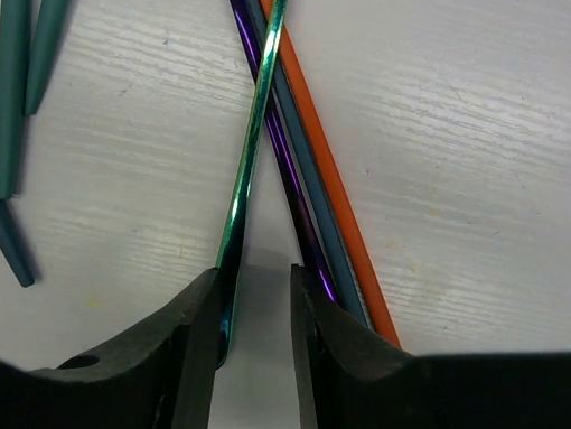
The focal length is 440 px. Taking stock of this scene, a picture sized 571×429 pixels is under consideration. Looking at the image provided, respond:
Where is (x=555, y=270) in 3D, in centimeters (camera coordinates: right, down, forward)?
(9.2, 1.9, 15.3)

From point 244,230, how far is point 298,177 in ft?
0.083

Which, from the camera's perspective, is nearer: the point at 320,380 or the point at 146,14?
the point at 320,380

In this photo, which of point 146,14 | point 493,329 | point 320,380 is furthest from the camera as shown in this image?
point 493,329

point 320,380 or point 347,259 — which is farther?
point 347,259

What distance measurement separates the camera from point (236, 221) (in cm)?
14.9

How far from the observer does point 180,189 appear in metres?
0.148

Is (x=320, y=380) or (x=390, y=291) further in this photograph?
(x=390, y=291)

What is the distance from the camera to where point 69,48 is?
0.456ft

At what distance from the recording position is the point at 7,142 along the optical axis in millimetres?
142

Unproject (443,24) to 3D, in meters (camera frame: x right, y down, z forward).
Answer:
(0.049, -0.058, 0.137)

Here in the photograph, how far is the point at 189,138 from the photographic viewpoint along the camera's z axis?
14.4 cm

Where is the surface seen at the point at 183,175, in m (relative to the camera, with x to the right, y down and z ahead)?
(-0.034, -0.013, 0.147)

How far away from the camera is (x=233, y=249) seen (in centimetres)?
15.1

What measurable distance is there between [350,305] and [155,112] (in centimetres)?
9.2

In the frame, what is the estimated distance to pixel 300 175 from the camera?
147mm

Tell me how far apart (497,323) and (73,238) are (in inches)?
5.97

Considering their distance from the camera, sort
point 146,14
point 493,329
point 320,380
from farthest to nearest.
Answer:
point 493,329 → point 146,14 → point 320,380

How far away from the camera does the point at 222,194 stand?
148 mm

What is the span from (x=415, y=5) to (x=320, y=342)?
0.351 ft

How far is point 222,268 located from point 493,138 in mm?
99

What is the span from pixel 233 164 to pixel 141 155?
31 millimetres

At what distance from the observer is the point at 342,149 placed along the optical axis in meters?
0.145
